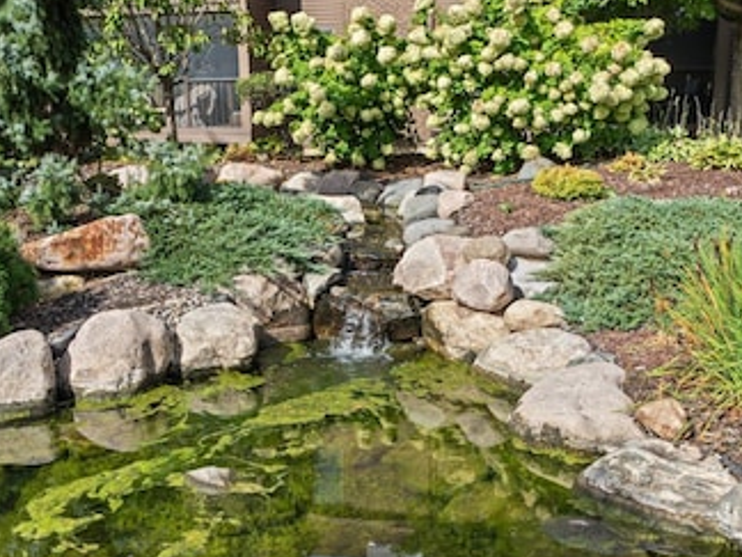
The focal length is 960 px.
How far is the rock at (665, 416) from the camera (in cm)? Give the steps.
Opposite edges: (635, 417), (689, 417)
True size ~ 33.4 cm
Size in pixels = 689 - 635 = 54 px
Depth = focal length * true size / size in pixels = 960 * 33.4 / 54 = 593.8 cm
